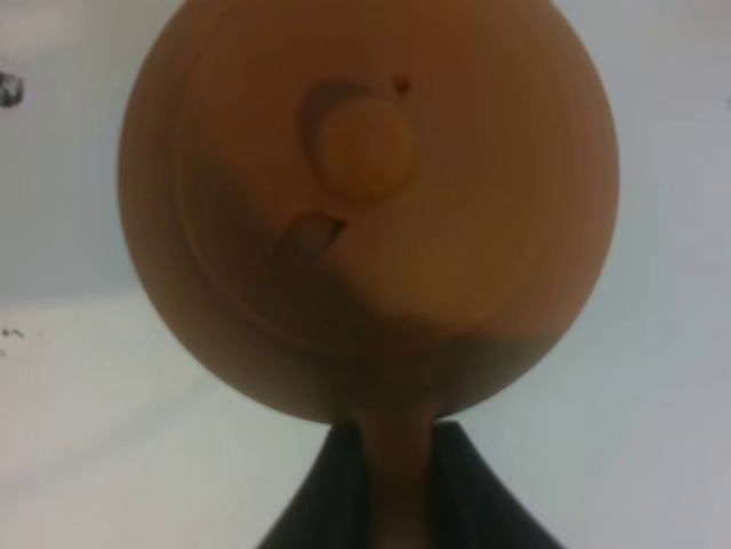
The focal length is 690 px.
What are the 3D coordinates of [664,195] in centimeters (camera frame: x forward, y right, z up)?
(25.3, 10.7, 2.9)

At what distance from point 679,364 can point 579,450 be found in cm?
5.5

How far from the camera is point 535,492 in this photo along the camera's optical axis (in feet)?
1.012

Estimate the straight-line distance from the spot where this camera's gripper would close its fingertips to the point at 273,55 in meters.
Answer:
0.082

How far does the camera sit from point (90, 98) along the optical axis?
0.617ft

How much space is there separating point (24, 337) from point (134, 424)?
2.79 inches

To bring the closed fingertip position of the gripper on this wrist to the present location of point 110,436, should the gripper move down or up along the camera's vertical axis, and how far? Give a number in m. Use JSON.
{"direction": "down", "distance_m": 0.030}

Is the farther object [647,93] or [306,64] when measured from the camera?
[647,93]

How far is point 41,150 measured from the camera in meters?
0.185

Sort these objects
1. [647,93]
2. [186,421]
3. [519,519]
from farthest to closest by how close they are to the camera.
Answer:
[186,421], [647,93], [519,519]

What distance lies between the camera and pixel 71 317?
8.70 inches

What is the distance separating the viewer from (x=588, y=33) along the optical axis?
8.99 inches

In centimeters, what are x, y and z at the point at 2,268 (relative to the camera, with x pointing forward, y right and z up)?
(19.4, -10.1, 0.2)

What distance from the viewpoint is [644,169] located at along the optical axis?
0.248 meters

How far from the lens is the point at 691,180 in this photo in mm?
251

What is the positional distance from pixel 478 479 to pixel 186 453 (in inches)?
8.87

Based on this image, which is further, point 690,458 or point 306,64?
point 690,458

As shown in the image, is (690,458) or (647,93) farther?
(690,458)

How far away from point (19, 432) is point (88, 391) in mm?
24

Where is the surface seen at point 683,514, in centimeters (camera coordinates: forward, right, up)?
(31.8, 14.3, -10.7)

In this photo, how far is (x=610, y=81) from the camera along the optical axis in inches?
9.19

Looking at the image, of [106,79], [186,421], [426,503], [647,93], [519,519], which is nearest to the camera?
[519,519]

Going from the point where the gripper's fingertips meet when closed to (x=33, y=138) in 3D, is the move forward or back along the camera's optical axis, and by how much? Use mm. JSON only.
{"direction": "forward", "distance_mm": 62}

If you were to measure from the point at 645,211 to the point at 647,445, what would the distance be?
0.107m

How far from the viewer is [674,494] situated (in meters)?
0.312

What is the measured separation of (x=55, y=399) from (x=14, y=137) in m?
0.095

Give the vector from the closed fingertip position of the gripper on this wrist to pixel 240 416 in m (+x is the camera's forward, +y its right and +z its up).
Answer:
(0.161, -0.054, -0.027)
